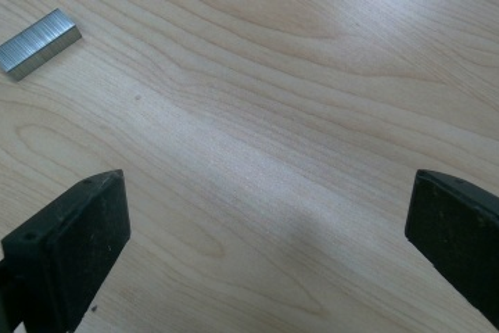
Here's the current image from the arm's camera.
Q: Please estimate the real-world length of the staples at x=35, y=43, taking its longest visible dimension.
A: ~3.6 centimeters
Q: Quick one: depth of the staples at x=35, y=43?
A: ~13.2 centimeters
